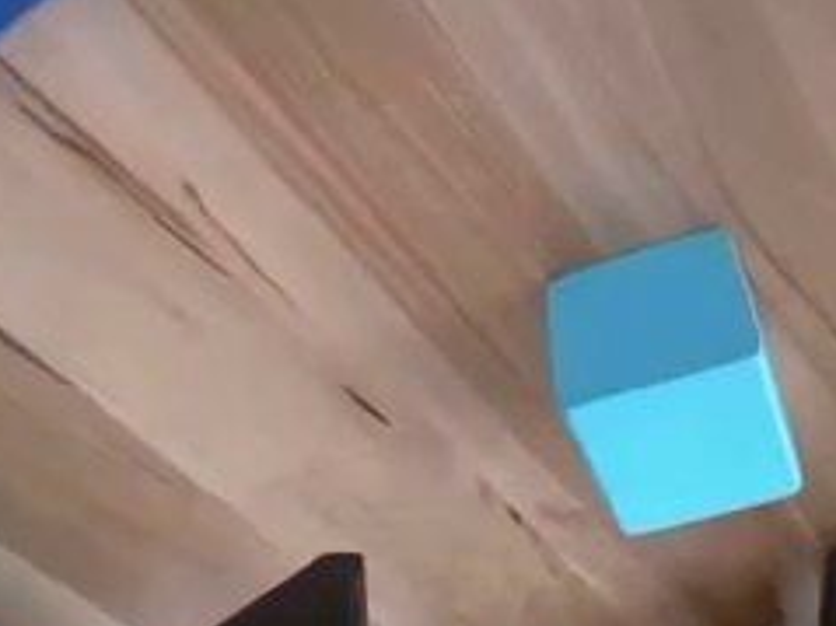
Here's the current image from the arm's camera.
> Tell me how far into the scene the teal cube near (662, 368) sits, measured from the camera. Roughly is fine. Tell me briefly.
The teal cube near (662, 368) sits 0.15 m from the camera.
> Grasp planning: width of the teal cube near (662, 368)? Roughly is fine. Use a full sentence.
Side to side, the width of the teal cube near (662, 368) is about 0.03 m.
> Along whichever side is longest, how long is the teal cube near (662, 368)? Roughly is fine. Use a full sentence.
Based on the photo, the length of the teal cube near (662, 368) is estimated at 0.04 m.
